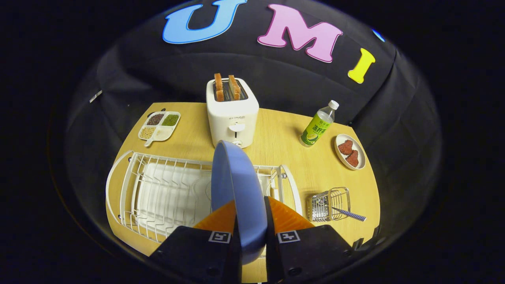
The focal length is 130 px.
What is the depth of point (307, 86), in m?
0.518
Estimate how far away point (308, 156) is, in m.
0.424
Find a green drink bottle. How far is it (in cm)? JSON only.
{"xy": [317, 125], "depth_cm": 36.4}
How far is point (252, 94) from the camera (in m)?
0.309
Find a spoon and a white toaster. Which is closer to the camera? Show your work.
Spoon: at (349, 213), depth: about 21.1 cm
White toaster: at (232, 114), depth: about 25.6 cm
Depths: 21.1 < 25.6
Closer: spoon
